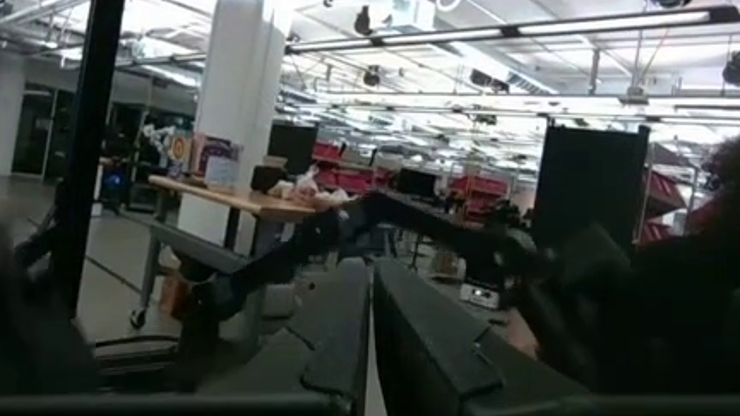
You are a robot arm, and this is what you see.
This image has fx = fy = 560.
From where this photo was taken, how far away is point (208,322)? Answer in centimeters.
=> ~90.8 cm.
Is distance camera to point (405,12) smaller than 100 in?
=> No.
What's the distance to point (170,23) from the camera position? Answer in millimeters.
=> ~4886 mm.
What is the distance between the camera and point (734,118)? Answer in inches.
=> ~197.9 in.
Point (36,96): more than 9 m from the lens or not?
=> No.
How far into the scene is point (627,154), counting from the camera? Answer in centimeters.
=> ~339.4 cm.
